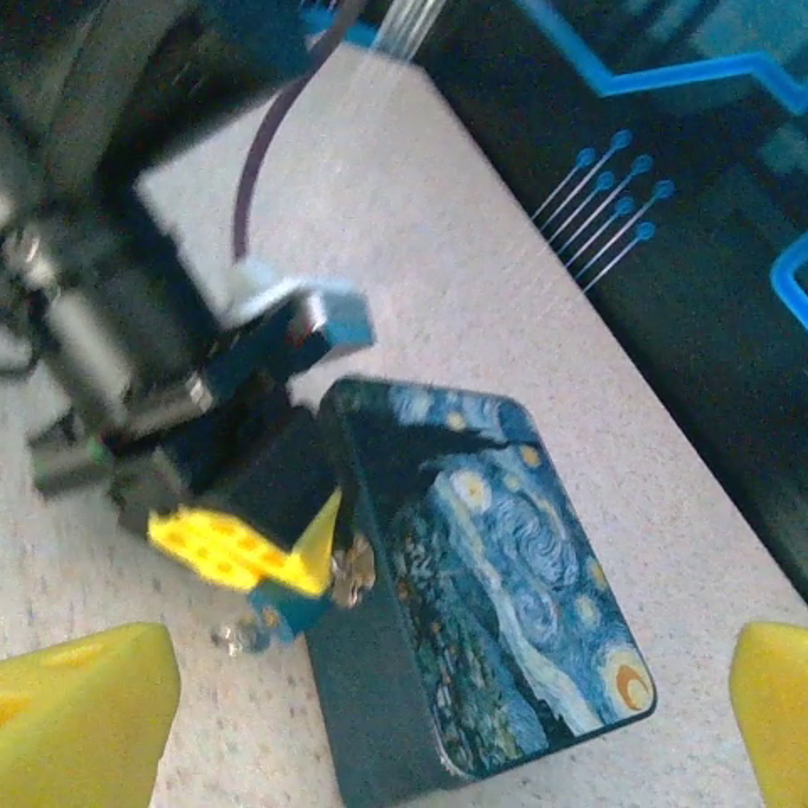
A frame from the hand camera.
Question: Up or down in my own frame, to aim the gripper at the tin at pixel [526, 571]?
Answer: down

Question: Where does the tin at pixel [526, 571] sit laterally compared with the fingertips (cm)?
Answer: right 3.5

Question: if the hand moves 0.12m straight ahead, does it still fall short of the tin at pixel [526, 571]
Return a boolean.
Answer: true

